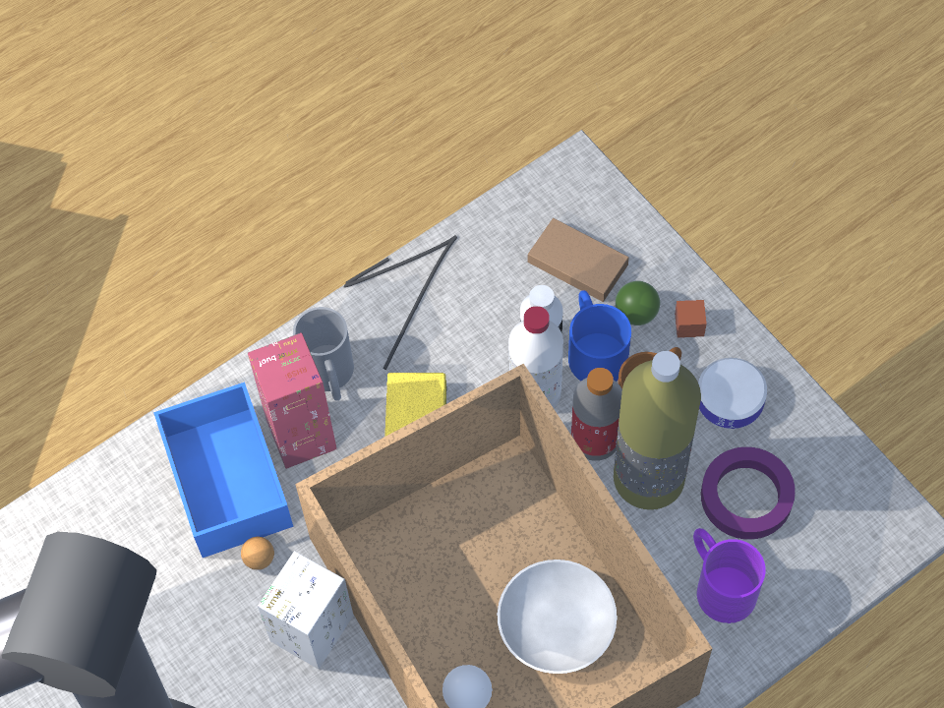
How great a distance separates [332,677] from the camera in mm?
2257

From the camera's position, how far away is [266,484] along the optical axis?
2.365m

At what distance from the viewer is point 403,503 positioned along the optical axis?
235.0cm

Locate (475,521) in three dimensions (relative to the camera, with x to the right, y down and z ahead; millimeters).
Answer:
(4, 203, 2337)

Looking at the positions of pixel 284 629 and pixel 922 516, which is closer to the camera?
pixel 284 629

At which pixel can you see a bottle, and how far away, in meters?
(656, 432), 2.140 meters

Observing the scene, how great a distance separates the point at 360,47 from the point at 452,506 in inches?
58.46

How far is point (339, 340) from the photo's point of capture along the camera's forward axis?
242.7 centimetres

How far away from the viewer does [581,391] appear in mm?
2266

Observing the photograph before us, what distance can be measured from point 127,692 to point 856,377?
5.911 ft

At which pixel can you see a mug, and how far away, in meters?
(327, 346), 2.448 meters

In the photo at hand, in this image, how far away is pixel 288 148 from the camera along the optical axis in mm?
3512

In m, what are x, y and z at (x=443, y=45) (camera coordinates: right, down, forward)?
(-0.052, -0.576, 3.607)

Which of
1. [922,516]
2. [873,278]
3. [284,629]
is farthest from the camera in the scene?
[873,278]

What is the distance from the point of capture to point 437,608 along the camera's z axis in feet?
7.509

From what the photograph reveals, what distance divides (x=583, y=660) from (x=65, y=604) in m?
0.779

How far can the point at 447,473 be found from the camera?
2.365 meters

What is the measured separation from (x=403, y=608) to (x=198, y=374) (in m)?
1.124

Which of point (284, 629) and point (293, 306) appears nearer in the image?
point (284, 629)
